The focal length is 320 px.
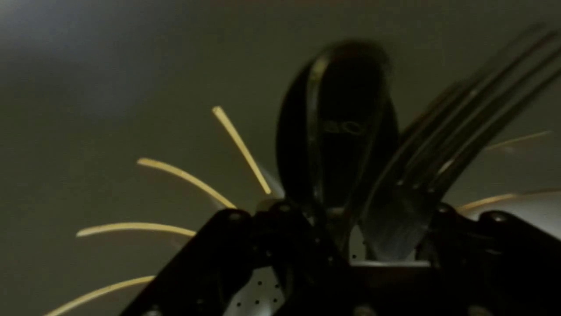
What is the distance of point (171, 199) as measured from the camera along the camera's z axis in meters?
0.191

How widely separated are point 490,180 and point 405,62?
0.306ft

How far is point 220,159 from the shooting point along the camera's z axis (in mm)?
193

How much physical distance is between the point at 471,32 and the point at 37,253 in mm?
295

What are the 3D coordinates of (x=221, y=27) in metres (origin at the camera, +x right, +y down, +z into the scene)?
(-0.037, -0.080, 0.195)

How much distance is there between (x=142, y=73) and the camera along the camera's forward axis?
192 mm

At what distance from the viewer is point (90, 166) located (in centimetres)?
18.9

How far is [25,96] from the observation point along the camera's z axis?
0.188 m

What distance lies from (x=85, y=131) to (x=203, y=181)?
75 mm

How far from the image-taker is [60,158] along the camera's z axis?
0.618 feet

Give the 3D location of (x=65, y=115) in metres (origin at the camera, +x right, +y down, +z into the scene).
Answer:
(-0.127, -0.026, 0.189)

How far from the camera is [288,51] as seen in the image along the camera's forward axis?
197mm

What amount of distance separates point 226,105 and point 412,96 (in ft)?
0.377

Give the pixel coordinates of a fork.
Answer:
(394,228)

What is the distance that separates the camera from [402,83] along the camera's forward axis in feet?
0.660
